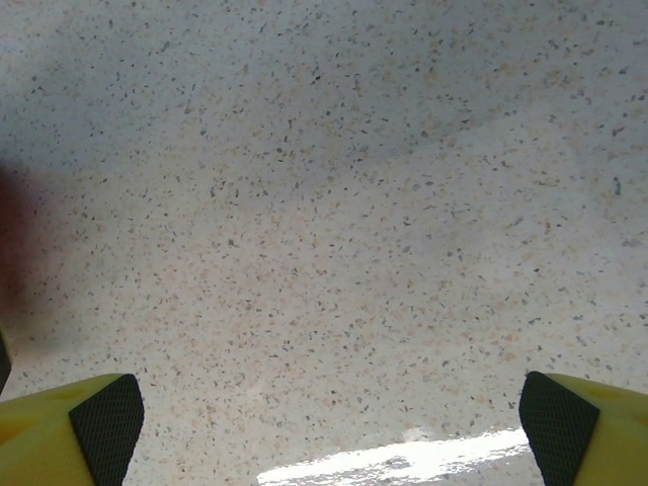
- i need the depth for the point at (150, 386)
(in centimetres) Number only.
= 25
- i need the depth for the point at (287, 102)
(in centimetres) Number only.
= 22
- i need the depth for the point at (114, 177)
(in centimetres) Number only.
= 25
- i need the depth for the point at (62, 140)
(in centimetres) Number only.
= 27
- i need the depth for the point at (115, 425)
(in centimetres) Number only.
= 8
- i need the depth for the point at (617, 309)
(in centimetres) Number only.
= 17
